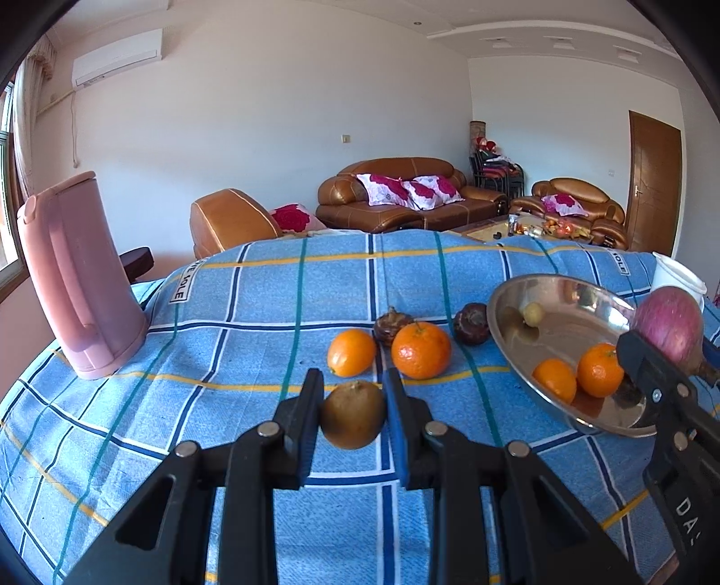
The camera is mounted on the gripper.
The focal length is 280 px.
Now determine: the spot at pixel column 351, row 351 or the spot at pixel column 188, row 235, which is farther from the camera? Reply in plain English.
That's the spot at pixel column 188, row 235.

Looking at this photo, would you say the spot at pixel column 384, row 310 is nearer to the camera than the spot at pixel column 267, row 411?
no

Work out how far the spot at pixel column 254, row 218 is from the camera's viewpoint. Reply in plain English.
Looks like 113.2 centimeters.

What's the camera depth reading for the spot at pixel column 536, row 139? Reply in plain English.
Looks like 274.3 centimeters.

Please report the distance between the lens and the spot at pixel column 222, row 140. Reply in plain English.
I'd say 179.5 centimeters.

What is the Euclidean distance between the spot at pixel column 351, row 351 and the spot at pixel column 384, row 310? Reply in plain English.
The distance is about 8.5 centimeters.

Calculate the distance from the spot at pixel column 267, row 411 to the spot at pixel column 536, row 139. Reply in plain English.
~449.5 centimeters

